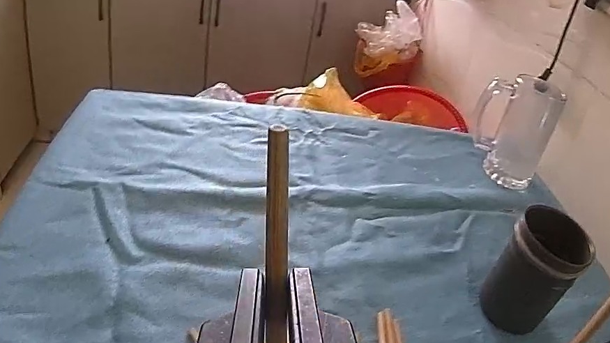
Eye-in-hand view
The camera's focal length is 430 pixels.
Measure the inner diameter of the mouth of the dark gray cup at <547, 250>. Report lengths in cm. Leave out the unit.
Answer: 7.2
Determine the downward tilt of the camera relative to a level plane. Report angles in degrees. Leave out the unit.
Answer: 34
